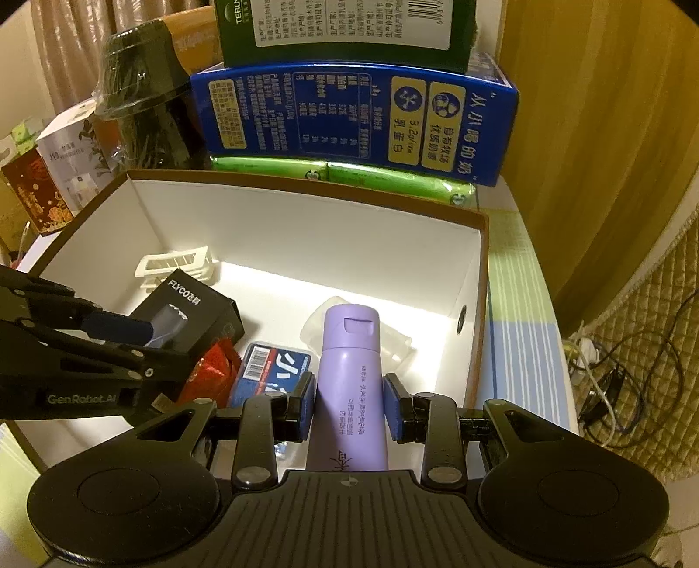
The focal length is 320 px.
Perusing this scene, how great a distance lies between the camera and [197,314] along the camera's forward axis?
9.31 inches

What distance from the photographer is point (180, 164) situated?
11.74 inches

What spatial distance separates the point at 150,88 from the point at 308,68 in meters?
0.152

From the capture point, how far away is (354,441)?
111 millimetres

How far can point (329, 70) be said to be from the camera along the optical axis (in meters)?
0.199

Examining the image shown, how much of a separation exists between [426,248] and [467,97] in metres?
0.118

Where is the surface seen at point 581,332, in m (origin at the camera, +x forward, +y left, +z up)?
(0.607, -0.531, -0.067)

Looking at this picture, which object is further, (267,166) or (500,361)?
(267,166)

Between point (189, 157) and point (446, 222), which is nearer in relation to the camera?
point (446, 222)

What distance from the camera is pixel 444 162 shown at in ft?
0.781

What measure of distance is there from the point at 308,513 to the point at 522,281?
0.327 metres

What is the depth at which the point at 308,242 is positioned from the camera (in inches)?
10.27

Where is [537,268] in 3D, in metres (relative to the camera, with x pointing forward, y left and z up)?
(0.320, -0.211, 0.039)

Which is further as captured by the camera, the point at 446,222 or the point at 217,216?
the point at 217,216

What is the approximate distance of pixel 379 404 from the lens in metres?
0.125

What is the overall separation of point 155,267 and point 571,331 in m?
0.864

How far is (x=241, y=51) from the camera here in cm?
19.9
